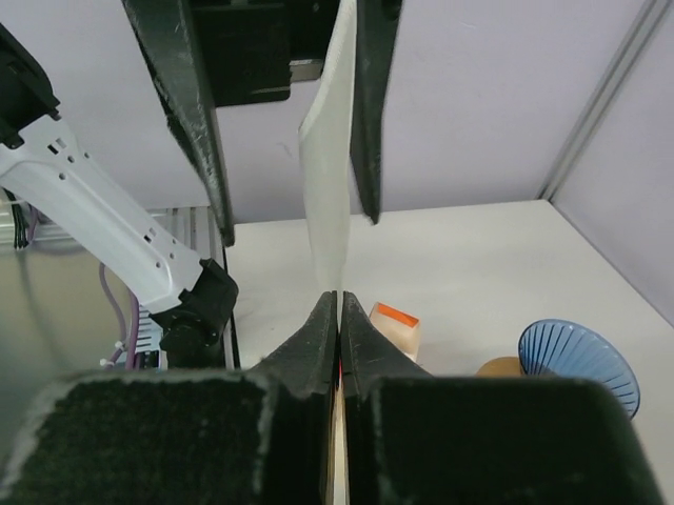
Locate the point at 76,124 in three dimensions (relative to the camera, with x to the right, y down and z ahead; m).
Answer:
(-0.386, -0.190, 0.592)

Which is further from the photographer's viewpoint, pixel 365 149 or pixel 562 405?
pixel 365 149

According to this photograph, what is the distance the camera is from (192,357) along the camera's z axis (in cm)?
45.3

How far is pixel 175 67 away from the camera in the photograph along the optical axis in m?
0.139

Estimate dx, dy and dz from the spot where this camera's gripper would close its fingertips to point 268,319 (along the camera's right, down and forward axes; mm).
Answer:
(-104, 75, 441)

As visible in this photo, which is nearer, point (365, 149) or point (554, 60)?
point (365, 149)

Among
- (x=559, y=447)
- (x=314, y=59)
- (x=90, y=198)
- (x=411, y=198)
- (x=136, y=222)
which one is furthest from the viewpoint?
(x=411, y=198)

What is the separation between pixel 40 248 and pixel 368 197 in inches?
26.23

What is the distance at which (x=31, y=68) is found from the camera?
0.333 m

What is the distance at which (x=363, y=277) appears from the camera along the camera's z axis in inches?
26.45

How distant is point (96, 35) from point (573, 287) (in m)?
0.824

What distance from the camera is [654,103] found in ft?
2.306

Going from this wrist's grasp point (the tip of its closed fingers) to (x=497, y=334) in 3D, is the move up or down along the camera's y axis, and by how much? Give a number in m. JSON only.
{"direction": "down", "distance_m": 0.103}

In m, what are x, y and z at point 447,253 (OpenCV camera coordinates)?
(0.189, -0.004, 0.739)

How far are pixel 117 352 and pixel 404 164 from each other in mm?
574

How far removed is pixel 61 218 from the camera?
1.172ft

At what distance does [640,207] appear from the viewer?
741mm

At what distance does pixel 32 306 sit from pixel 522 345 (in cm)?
61.2

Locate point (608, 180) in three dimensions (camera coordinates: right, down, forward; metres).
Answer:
(0.523, -0.146, 0.799)

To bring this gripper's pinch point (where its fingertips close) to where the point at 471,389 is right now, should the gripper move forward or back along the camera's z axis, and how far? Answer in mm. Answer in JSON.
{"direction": "back", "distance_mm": 117}

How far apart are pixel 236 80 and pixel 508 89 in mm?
680

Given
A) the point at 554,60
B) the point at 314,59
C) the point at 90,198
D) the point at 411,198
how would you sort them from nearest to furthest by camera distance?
the point at 314,59 < the point at 90,198 < the point at 554,60 < the point at 411,198

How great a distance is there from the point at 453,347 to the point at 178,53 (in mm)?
544

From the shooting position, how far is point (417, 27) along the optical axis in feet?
2.038

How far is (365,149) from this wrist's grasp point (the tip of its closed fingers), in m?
0.060

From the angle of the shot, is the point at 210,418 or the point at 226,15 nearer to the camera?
the point at 210,418

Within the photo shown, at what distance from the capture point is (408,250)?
73.0 cm
